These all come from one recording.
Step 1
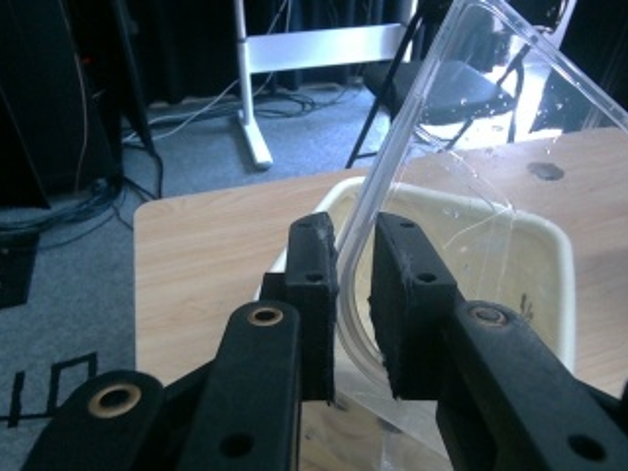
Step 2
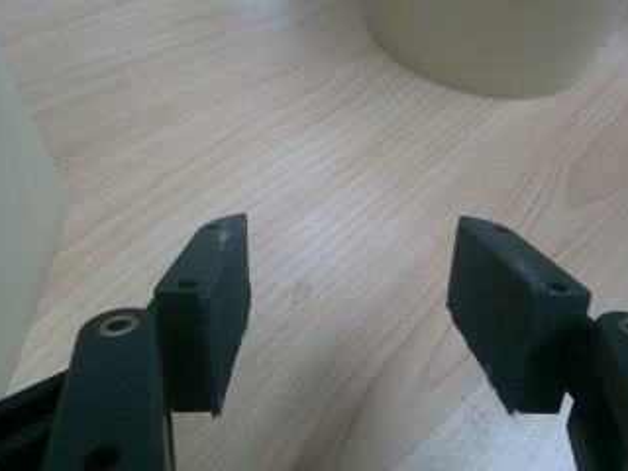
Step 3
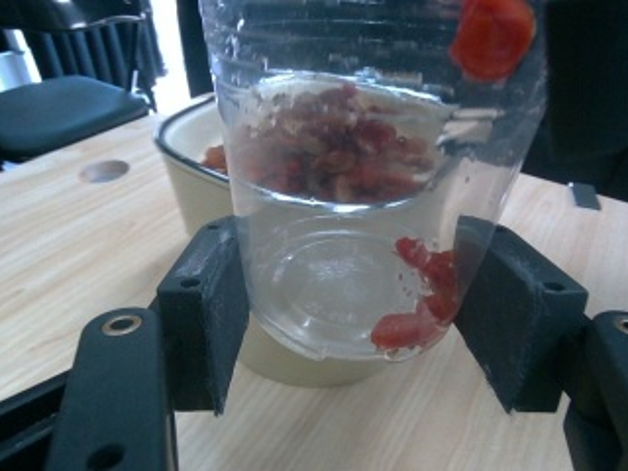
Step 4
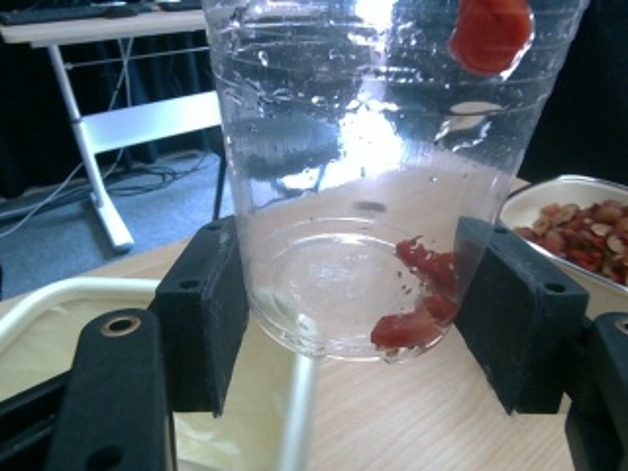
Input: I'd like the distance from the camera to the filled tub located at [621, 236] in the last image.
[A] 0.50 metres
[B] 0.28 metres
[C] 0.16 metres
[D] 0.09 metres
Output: B
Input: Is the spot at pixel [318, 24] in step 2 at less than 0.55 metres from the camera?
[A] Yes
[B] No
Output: A
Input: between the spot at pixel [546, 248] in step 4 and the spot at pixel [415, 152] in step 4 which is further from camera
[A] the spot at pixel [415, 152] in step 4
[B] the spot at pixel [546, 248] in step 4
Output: B
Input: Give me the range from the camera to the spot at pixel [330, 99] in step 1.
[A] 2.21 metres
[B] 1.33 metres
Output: A
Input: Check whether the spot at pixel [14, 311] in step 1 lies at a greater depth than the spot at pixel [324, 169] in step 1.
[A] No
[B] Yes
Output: A
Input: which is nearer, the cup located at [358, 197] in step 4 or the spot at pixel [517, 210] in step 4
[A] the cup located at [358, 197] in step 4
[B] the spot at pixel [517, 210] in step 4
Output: A
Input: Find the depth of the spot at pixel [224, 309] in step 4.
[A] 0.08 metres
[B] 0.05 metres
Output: A
